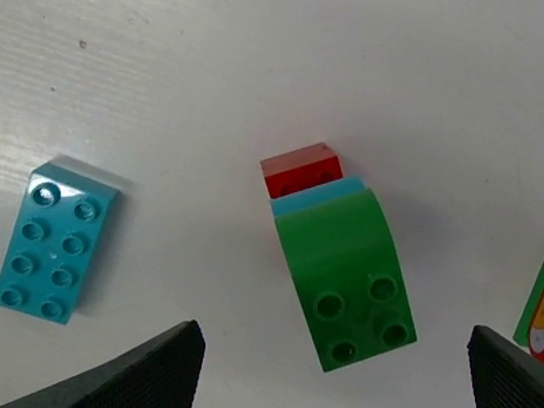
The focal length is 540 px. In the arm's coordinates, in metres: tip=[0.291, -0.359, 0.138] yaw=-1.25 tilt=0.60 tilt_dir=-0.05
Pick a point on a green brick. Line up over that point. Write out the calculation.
Green brick: at (338, 248)
Where the gripper would land: (327, 320)
Gap right in the image ≈ 0.004 m
Gap up in the image ≈ 0.021 m
Image right, in the arm's axes = (cos(yaw), sin(yaw)) = (cos(-1.25), sin(-1.25)) = (0.315, -0.949)
Image up, in the arm's axes = (-sin(yaw), cos(yaw)) = (0.949, 0.315)
Move = gap right × image right + gap up × image up = 0.004 × (0.315, -0.949) + 0.021 × (0.949, 0.315) = (0.021, 0.003) m
Target = tip + move = (0.291, -0.359) + (0.021, 0.003) = (0.312, -0.356) m
Length of the move = √(0.021² + 0.003²) = 0.021 m
Already lined up (within 0.02 m)? 0.021 ≥ 0.02, so no
